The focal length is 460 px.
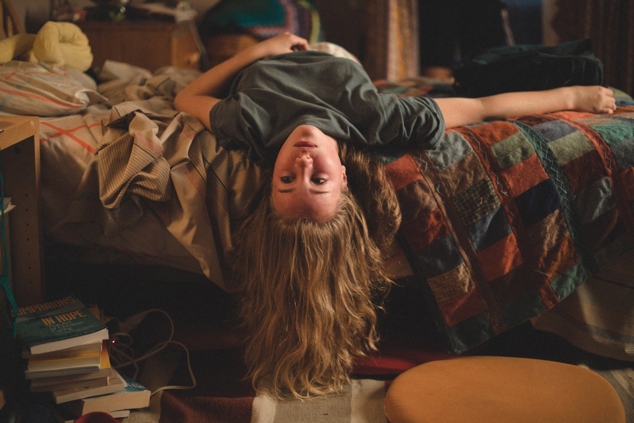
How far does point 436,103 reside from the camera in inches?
48.2

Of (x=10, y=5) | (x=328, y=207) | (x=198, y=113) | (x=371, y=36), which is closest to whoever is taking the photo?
(x=328, y=207)

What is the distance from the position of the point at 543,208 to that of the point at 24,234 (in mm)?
1185

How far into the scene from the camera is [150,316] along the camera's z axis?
1.31 m

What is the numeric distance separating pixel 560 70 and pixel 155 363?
1394 mm

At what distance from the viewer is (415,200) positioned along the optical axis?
1086 mm

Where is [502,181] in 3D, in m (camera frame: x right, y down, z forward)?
(0.44, -0.07, 1.10)

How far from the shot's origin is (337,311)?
3.55 ft

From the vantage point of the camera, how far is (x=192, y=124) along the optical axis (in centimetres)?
120

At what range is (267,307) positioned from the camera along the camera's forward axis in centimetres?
109

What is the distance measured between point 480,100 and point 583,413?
0.81 m

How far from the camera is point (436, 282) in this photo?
3.65 feet

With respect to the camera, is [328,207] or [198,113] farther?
[198,113]

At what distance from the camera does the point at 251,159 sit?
112 centimetres

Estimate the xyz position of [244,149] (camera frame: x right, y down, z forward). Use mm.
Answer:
(-178, -151, 1136)

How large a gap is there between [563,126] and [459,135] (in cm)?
26

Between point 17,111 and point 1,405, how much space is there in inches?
27.0

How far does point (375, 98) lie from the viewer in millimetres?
1125

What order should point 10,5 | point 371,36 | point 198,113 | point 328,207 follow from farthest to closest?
point 371,36, point 10,5, point 198,113, point 328,207

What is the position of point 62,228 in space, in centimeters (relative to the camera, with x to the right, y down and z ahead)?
(-61, 4, 111)

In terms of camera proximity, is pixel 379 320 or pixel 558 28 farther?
pixel 558 28

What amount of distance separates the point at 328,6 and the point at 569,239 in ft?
9.23
